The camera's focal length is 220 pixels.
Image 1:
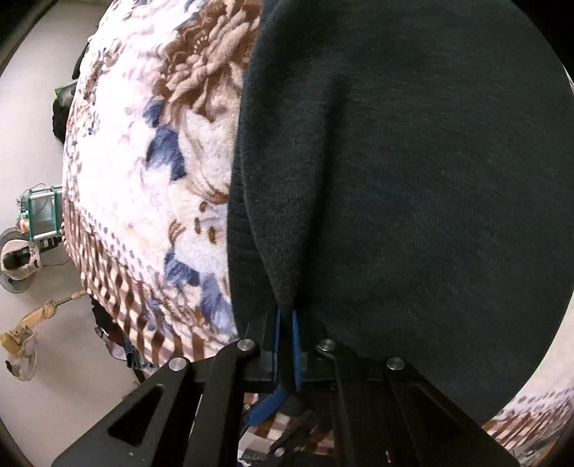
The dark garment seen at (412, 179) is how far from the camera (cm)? 7.3
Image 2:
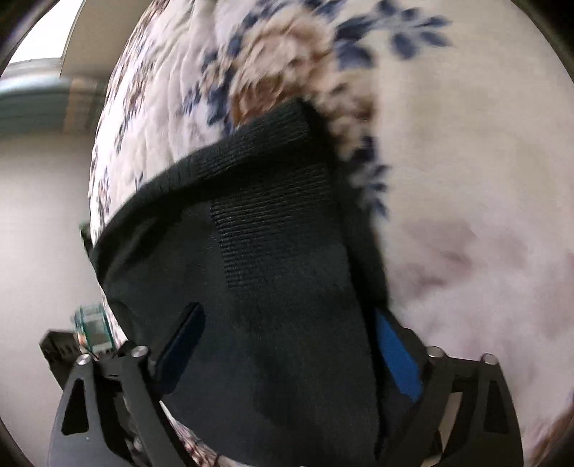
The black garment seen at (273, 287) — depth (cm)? 11.9
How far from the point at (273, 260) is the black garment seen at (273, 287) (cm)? 1.5
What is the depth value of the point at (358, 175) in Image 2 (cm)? 9.7
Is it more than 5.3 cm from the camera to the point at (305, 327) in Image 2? Yes.
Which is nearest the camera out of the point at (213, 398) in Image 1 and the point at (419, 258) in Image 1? point at (213, 398) in Image 1
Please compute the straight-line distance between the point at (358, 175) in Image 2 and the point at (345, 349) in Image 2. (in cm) 8.9
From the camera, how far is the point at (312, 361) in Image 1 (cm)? 5.8
